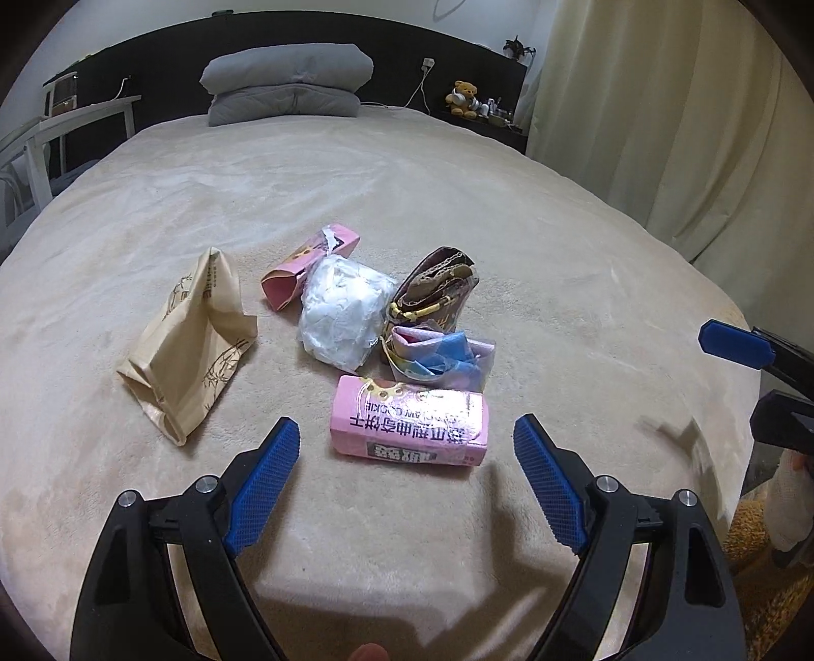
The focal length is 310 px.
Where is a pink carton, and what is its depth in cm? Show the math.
Location: (388, 421)
Edge pixels: (331, 412), (487, 434)
Span in the image = √((487 - 331)² + (434 - 412)²) = 158 px
True span ≈ 6.3 cm
Distance = focal length · true span / span in the image = 310 · 6.3 / 158 = 12.4 cm
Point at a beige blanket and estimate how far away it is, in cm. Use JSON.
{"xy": [442, 563], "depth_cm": 10.2}
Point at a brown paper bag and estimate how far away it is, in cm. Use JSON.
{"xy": [184, 356], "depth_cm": 10.8}
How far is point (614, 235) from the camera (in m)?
0.461
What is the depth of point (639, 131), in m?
0.939
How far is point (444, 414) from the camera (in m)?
0.122
